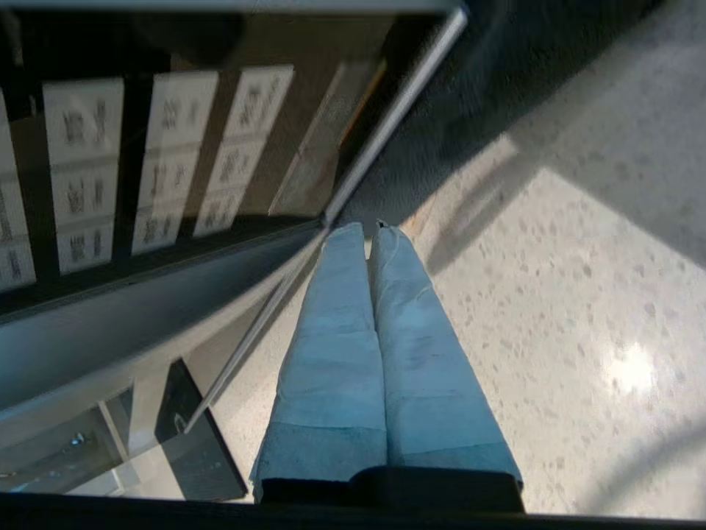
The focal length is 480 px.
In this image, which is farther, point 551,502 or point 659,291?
point 551,502

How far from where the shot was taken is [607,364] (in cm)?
15.5

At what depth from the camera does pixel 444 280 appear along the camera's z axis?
19.4 centimetres

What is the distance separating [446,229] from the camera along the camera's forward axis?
0.18 meters

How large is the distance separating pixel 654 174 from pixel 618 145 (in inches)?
0.47

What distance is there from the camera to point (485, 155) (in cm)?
16.3

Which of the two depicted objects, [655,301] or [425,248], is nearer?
[655,301]

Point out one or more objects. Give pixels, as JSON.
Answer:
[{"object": "button panel", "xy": [89, 162]}]

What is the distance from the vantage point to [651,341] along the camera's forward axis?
0.468 feet

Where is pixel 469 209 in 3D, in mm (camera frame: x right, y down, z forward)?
(41, -20, 174)

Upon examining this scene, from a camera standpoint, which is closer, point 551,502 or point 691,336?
point 691,336

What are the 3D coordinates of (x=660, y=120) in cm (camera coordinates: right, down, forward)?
(7.7, -3.6, 12.4)

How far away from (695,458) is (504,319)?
6.7 cm

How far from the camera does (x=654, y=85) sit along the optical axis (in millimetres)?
123

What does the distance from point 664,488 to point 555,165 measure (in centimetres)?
10.7

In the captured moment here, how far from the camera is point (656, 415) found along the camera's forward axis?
0.15 m

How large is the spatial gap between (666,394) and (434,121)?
4.20 inches

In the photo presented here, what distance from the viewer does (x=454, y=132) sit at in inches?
6.07
